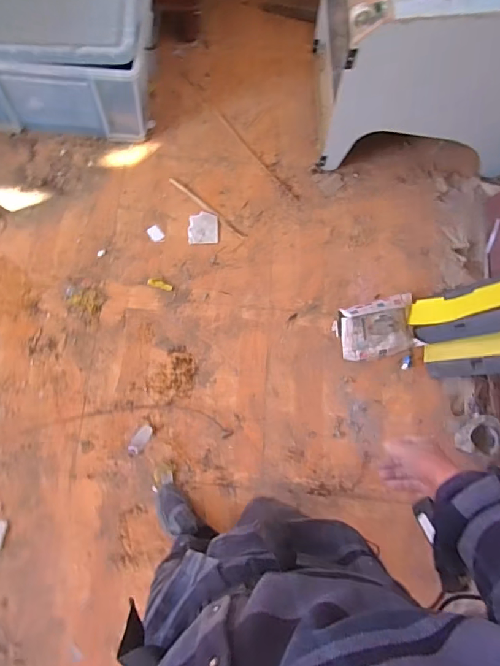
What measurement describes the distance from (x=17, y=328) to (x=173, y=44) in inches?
52.88

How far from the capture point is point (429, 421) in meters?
1.497

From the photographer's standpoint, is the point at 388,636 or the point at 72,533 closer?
the point at 388,636

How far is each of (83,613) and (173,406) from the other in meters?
0.628

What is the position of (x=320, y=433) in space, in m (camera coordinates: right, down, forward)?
(0.218, 0.318, 1.452)

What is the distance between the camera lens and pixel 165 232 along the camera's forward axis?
151.8 cm

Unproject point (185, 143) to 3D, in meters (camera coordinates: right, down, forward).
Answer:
(-0.262, -0.763, 1.623)

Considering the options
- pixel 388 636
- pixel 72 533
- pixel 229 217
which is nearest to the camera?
pixel 388 636

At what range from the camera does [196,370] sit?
1.427m

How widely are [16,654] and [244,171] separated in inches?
67.04

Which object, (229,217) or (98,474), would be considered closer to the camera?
(98,474)

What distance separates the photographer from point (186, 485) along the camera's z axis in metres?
1.351

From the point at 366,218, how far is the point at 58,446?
1.339m

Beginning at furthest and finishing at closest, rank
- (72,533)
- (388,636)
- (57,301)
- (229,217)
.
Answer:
(229,217) → (57,301) → (72,533) → (388,636)

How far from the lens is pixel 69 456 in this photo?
4.297ft

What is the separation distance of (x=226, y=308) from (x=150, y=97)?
0.919 meters

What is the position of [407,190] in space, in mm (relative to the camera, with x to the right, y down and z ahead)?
(591, -555, 1665)

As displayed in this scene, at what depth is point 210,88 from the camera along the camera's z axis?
166.9cm

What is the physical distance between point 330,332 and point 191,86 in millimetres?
1140

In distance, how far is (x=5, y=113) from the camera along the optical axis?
1433 mm

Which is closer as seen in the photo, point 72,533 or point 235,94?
point 72,533

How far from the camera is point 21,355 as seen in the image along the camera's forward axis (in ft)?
4.456

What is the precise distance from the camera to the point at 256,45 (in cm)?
173.8
